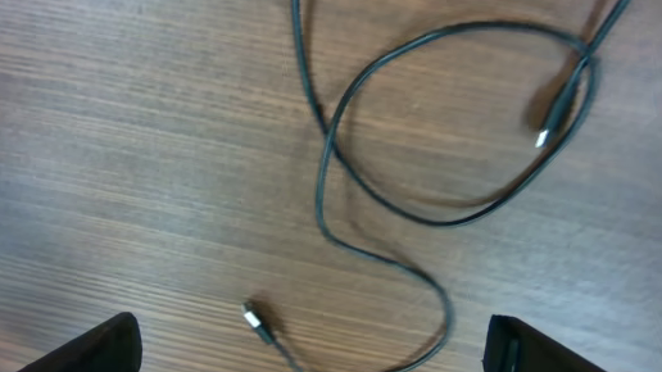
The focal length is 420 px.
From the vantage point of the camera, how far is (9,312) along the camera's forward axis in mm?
291

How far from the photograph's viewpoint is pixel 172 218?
0.235 m

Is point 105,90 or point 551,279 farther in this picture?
point 551,279

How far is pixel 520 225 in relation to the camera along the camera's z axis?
215 mm

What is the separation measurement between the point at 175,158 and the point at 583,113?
0.196 meters

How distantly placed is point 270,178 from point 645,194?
0.599 ft

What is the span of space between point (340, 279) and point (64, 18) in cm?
19.3

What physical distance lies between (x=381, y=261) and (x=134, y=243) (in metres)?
0.148

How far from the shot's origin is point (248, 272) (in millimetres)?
249

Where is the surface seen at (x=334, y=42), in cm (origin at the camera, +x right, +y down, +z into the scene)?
(0.1, -6.3, 18.1)

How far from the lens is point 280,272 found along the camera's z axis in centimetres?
24.6

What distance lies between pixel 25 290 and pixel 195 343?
0.401ft

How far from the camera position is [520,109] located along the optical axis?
18.8 centimetres

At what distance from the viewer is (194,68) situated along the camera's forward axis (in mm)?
193

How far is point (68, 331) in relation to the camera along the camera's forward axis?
11.57 inches

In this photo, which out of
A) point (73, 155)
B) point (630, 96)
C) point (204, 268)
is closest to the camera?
point (630, 96)

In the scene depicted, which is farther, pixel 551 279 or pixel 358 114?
pixel 551 279

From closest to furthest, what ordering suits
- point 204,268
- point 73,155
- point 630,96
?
1. point 630,96
2. point 73,155
3. point 204,268

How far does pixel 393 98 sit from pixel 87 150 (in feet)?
0.535

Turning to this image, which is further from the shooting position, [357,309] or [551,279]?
[357,309]

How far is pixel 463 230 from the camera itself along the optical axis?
220mm

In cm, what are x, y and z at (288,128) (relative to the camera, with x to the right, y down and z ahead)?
(-2.1, -2.8, 20.2)

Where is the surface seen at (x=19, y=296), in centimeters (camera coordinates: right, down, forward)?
(-21.6, 7.7, 28.1)
